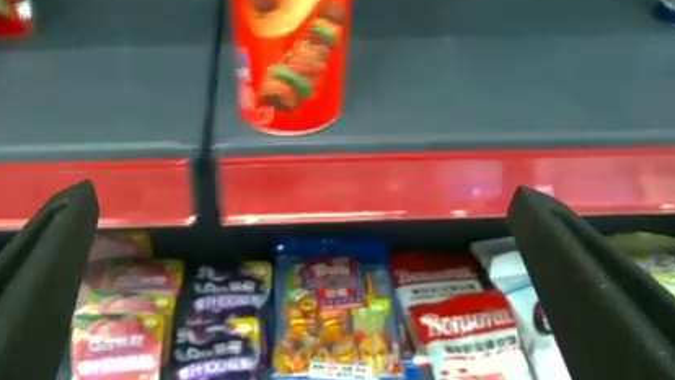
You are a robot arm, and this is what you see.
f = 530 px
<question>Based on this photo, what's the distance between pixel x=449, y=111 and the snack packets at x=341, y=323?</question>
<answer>Roughly 39.9 centimeters in a straight line.</answer>
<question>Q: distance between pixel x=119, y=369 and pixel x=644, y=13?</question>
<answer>About 64.8 centimeters.</answer>
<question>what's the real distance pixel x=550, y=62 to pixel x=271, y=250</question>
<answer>They're about 47.2 centimeters apart.</answer>
